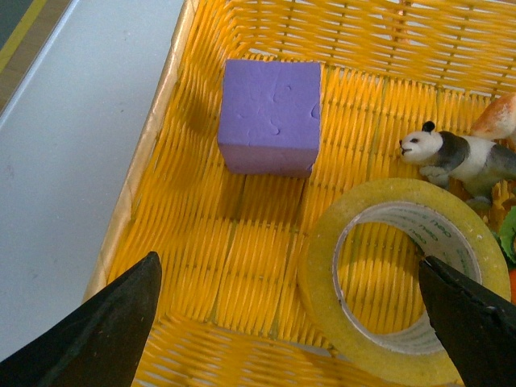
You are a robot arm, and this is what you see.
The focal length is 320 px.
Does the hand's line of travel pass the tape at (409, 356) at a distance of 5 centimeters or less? no
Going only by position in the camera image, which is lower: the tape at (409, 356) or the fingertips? The tape at (409, 356) is lower in the camera image.
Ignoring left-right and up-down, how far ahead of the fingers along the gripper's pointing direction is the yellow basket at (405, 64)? Roughly 19.3 centimeters.
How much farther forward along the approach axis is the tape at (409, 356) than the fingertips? The tape at (409, 356): 2.3 centimeters.
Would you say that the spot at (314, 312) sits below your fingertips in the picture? Yes.
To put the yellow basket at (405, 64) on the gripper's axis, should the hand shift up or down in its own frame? It's up in the gripper's frame.
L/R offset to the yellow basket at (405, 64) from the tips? About 10.8 centimeters to the right, I think.
